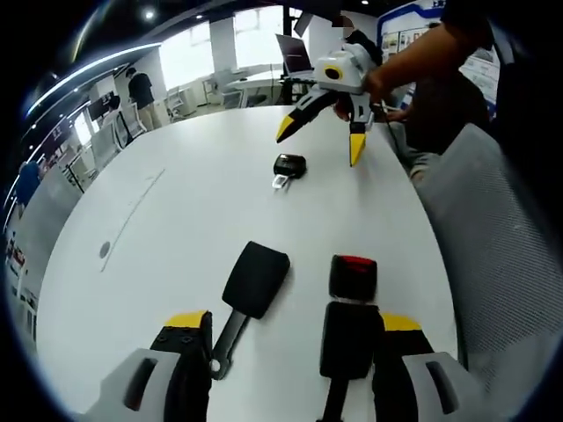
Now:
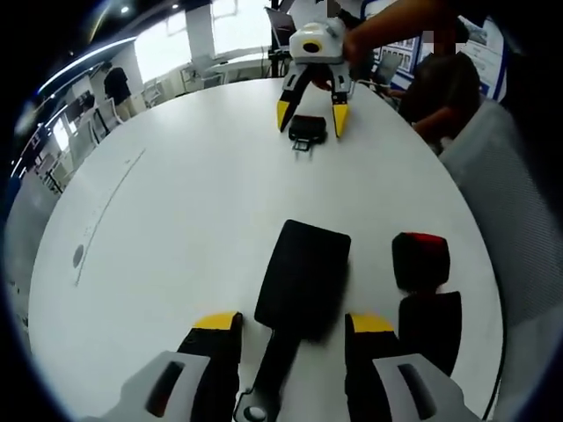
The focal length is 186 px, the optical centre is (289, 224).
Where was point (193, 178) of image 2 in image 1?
[201, 201]
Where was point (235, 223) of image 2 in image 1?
[224, 238]
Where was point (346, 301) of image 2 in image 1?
[286, 300]
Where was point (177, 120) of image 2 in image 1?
[192, 144]
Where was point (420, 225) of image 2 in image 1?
[366, 249]
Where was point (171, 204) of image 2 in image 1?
[183, 220]
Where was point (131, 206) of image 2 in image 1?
[153, 217]
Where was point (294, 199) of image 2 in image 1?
[266, 224]
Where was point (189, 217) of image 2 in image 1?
[195, 231]
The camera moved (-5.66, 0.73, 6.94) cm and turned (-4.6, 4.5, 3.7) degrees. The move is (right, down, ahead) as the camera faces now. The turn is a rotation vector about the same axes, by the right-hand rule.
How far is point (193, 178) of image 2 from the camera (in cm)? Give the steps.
In image 1: (201, 201)
Lens distortion: too large to triangulate
Estimated depth ~ 20.7 cm
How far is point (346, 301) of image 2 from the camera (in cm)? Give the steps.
In image 1: (286, 300)
Lens distortion: too large to triangulate
Estimated depth ~ 12.7 cm
